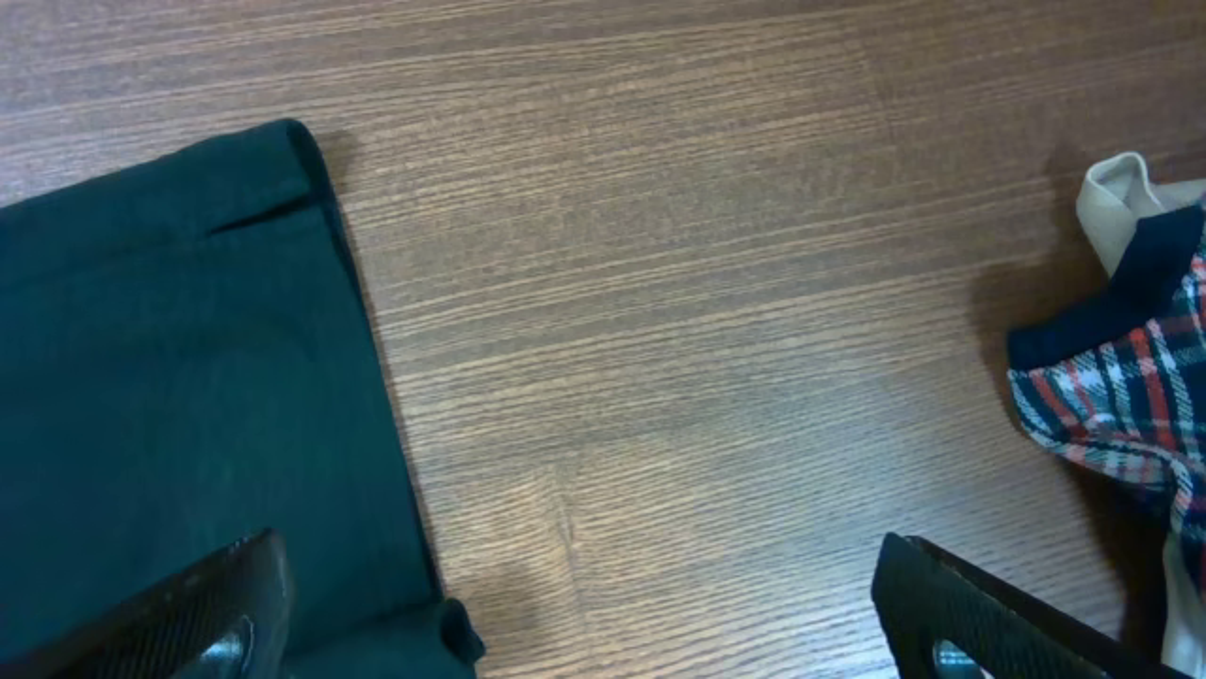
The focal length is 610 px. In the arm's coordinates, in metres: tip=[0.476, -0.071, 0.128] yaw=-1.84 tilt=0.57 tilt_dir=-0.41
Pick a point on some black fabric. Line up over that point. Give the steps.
Black fabric: at (1116, 312)
Going straight down, the gripper lands at: (566, 480)
Error right in the picture ≈ 0.198 m
Error up in the picture ≈ 0.062 m
Picture right, in the arm's axes = (cos(yaw), sin(yaw)) = (cos(-1.84), sin(-1.84)) = (-0.266, -0.964)
Picture up, in the arm's axes = (-sin(yaw), cos(yaw)) = (0.964, -0.266)
Move = error right * picture right + error up * picture up = 0.198 * (-0.266, -0.964) + 0.062 * (0.964, -0.266) = (0.007, -0.207) m
Goal = tip + move = (0.476, -0.071) + (0.007, -0.207) = (0.483, -0.278) m
Distance to move = sqrt(0.007^2 + (-0.207)^2) = 0.207 m
Lined up before moving (within 0.02 m)? 0.207 >= 0.02, so no
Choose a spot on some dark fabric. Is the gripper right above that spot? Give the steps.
Dark fabric: at (198, 430)
Going straight down, the gripper lands at: (566, 480)
Error right in the picture ≈ -0.135 m
Error up in the picture ≈ 0.017 m
Picture right, in the arm's axes = (cos(yaw), sin(yaw)) = (cos(-1.84), sin(-1.84)) = (-0.266, -0.964)
Picture up, in the arm's axes = (-sin(yaw), cos(yaw)) = (0.964, -0.266)
Move = error right * picture right + error up * picture up = -0.135 * (-0.266, -0.964) + 0.017 * (0.964, -0.266) = (0.052, 0.126) m
Goal = tip + move = (0.476, -0.071) + (0.052, 0.126) = (0.528, 0.055) m
Distance to move = sqrt(0.052^2 + 0.126^2) = 0.136 m
Lined up (within 0.02 m)? 0.136 >= 0.02, so no
